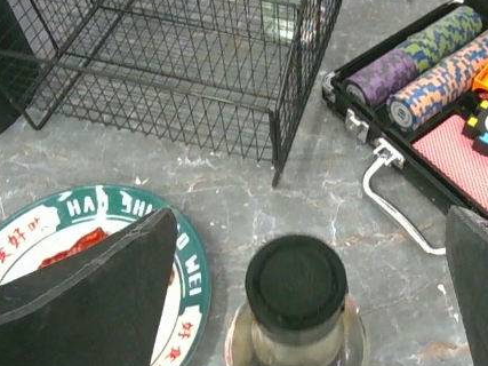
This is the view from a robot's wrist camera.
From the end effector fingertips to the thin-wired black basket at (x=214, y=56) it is 43cm.
